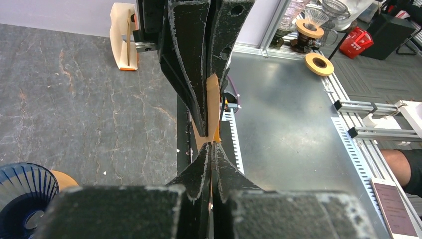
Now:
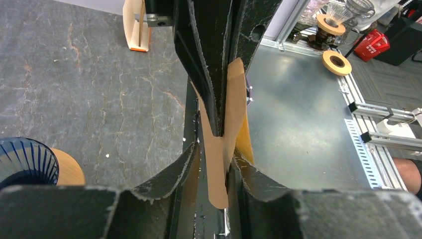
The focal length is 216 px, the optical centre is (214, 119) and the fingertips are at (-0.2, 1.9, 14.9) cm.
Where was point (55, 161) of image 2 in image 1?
[55, 182]
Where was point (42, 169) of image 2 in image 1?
[42, 190]
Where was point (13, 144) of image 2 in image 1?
[15, 169]
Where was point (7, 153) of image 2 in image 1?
[10, 178]
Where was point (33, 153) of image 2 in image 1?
[34, 176]
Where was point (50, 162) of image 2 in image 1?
[50, 183]
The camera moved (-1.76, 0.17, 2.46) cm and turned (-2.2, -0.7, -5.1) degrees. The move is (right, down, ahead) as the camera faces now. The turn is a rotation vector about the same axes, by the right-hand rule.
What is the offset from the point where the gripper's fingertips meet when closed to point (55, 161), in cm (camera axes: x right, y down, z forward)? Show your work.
Match in image 1: (55, 182)
Lens distortion: small
With the camera's turn undone = (55, 182) rotated by (2.2, 0.7, 5.1) degrees = (56, 159)
Shift in y = 159 − 161 = -2 px, too small to triangulate
Depth ≈ 22.7 cm
Right of the camera ≈ -16.9 cm
Down from the camera ≈ 4.4 cm
From the fingertips = (right, down, depth) − fingertips = (-16.9, 4.4, 22.7) − (-0.2, 1.9, 14.9) = (-16.7, 2.5, 7.8) cm
If I closed now, would that point be between the fingertips? no
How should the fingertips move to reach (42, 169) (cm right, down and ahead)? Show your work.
Match in image 1: (42, 190)
Lens distortion: small
With the camera's turn undone = (42, 190) rotated by (2.2, 0.7, 5.1) degrees = (43, 165)
Shift in y = 165 − 169 = -4 px, too small to triangulate
Depth ≈ 25.0 cm
Right of the camera ≈ -20.3 cm
Down from the camera ≈ 5.8 cm
From the fingertips = (right, down, depth) − fingertips = (-20.3, 5.8, 25.0) − (-0.2, 1.9, 14.9) = (-20.1, 3.9, 10.1) cm
If I closed now, would that point be between the fingertips? no
